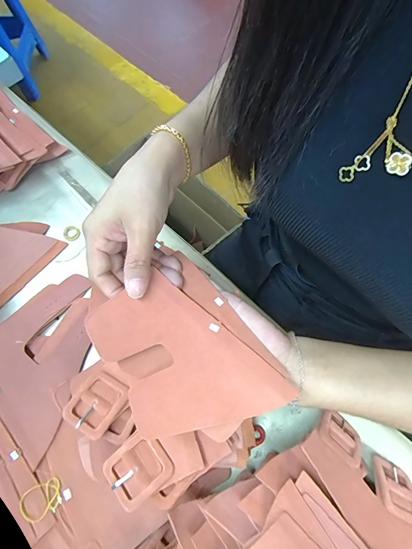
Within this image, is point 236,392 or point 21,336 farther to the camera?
point 21,336

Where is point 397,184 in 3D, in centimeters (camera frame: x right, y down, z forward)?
(10.5, -5.0, 17.5)

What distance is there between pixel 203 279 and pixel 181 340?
0.063m

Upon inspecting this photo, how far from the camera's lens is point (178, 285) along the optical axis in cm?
28.3

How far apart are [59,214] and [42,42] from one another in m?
1.582

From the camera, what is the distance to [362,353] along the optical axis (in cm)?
27.4

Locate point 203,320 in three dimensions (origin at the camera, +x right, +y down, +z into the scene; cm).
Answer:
(-0.2, 3.9, 26.7)

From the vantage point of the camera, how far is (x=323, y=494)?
266 millimetres

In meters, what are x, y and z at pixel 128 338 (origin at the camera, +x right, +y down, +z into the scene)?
(-0.063, 0.052, 0.257)

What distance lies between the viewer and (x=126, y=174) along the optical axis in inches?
9.94

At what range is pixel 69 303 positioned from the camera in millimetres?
396

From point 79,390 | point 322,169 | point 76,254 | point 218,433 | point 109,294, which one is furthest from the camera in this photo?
point 76,254

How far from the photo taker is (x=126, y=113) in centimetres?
147.3

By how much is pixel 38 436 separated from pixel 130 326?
0.188m

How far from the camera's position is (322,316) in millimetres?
386

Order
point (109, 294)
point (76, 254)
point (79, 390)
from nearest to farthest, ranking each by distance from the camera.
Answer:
point (109, 294) → point (79, 390) → point (76, 254)

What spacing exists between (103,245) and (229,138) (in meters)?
0.127

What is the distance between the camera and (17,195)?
451 millimetres

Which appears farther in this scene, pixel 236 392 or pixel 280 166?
pixel 236 392

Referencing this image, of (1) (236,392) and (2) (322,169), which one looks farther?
(1) (236,392)

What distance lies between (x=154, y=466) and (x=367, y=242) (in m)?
0.246

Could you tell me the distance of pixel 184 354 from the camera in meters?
0.257

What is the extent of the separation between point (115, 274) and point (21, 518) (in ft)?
0.832
